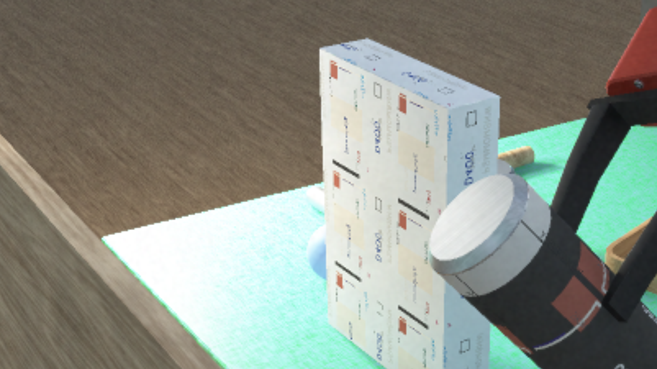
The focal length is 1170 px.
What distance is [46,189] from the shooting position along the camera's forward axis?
94.5 cm

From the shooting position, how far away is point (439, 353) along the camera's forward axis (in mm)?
1049

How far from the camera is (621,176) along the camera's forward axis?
5.124 feet

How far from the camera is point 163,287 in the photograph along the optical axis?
131.0cm

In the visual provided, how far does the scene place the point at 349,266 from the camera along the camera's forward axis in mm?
1156

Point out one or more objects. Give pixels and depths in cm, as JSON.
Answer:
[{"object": "can", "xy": [559, 305], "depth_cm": 47.4}, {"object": "box", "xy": [392, 207], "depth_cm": 106.1}]

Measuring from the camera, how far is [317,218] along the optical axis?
146.3 centimetres
